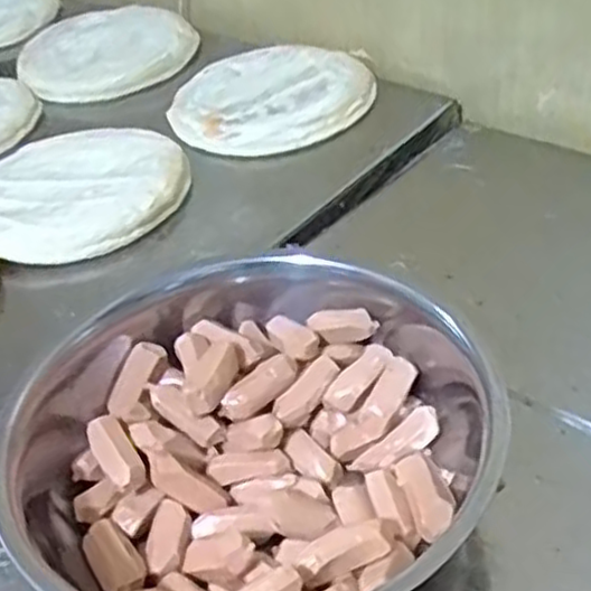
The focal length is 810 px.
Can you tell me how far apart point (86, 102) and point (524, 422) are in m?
0.625

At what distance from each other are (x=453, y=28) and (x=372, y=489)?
49.6 cm

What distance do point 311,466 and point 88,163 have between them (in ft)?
1.283

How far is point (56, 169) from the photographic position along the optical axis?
2.407 feet

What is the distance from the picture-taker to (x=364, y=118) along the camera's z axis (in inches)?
30.15

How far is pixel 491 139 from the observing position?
75.7 centimetres

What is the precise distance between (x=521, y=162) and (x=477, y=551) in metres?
0.397

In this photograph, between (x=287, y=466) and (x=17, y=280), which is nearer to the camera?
(x=287, y=466)

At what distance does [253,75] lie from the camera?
0.838m

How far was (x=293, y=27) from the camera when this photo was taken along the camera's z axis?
0.918 m

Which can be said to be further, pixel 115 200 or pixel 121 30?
pixel 121 30

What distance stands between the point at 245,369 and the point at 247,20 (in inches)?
22.34

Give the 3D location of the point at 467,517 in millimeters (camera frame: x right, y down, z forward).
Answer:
(77, 99, 353)

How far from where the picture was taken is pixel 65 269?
657mm

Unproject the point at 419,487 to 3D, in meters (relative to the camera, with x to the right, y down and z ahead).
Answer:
(0.068, 0.105, 0.435)

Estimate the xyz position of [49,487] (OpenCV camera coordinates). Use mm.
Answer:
(-140, 110, 464)

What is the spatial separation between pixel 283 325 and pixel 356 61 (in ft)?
1.309

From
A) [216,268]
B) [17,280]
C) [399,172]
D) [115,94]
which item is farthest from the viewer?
[115,94]

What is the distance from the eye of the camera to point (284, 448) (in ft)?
1.555

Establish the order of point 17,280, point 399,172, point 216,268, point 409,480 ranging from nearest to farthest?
1. point 409,480
2. point 216,268
3. point 17,280
4. point 399,172

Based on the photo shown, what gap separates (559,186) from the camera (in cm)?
68.8

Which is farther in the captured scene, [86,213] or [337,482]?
[86,213]

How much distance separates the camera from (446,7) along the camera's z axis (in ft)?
2.506
